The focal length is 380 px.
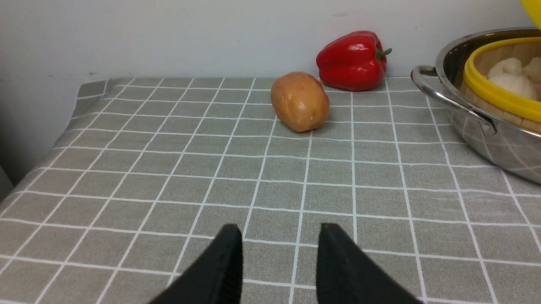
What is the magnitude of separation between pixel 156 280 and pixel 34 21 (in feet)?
1.545

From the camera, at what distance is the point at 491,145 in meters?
0.343

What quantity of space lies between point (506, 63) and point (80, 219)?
0.446 m

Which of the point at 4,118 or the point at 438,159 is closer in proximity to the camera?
the point at 438,159

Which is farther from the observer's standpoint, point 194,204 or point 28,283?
point 194,204

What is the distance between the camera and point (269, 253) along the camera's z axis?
0.295m

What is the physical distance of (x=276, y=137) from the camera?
0.423 meters

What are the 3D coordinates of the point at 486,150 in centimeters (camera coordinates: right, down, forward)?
(19.8, -0.6, 35.4)

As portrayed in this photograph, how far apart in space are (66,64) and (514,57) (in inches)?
23.95

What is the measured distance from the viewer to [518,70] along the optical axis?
39.2cm

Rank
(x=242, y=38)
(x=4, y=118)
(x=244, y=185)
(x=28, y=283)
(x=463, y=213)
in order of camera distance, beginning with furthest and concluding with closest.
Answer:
(x=4, y=118), (x=242, y=38), (x=244, y=185), (x=463, y=213), (x=28, y=283)

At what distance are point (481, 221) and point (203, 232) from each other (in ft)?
0.745

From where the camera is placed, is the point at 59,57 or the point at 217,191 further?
the point at 59,57

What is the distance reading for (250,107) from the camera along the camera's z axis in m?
0.483

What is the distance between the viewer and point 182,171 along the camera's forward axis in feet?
1.255

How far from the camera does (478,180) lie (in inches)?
13.81

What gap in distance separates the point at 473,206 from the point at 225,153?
0.238 metres

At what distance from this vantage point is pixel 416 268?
278 mm

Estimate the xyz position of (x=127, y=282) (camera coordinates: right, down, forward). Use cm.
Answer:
(-10.5, 9.2, 28.0)

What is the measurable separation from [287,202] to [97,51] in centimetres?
41.0

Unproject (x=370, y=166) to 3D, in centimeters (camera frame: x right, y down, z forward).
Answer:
(9.6, 0.9, 37.5)

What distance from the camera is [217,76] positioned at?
57.7 cm

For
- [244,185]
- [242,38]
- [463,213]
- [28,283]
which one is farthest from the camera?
[242,38]
